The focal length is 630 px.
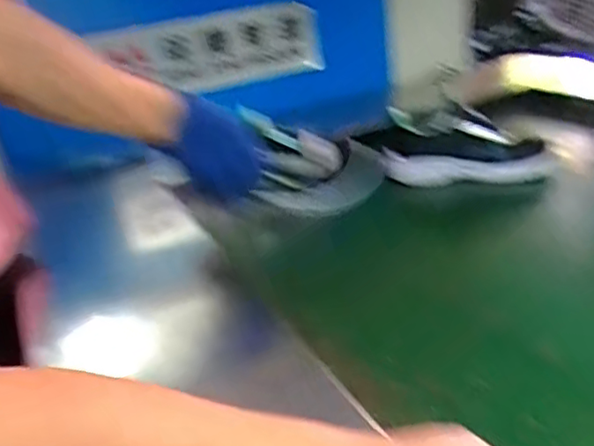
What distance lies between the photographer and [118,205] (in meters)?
1.260

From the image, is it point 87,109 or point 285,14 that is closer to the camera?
point 87,109

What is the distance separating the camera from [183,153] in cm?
82.8

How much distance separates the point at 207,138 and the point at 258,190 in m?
0.095

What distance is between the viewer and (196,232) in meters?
1.409

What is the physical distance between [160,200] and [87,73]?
594mm

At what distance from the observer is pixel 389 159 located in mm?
967

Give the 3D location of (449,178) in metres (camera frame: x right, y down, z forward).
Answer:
(0.248, -0.072, 1.014)

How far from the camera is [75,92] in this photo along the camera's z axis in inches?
29.15

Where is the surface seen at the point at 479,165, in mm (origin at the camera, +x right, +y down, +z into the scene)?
(295, -93, 1009)

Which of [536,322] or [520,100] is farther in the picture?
[520,100]

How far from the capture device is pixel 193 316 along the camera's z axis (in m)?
1.347

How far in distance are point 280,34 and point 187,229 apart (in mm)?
476

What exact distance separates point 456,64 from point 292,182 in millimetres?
826

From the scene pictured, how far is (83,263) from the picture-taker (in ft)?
4.353

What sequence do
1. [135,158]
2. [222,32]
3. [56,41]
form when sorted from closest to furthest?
[56,41] → [135,158] → [222,32]

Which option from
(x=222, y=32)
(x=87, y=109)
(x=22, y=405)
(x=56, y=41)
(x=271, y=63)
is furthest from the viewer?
(x=271, y=63)

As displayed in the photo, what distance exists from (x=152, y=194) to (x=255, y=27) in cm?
40.5

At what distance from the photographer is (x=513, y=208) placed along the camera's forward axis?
106.2 centimetres

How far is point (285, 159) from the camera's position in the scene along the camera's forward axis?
789mm

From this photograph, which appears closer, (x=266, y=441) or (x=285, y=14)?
(x=266, y=441)

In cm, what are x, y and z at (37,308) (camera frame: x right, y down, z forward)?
(-39.3, 13.0, 94.8)

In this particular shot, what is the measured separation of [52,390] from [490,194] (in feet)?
2.863
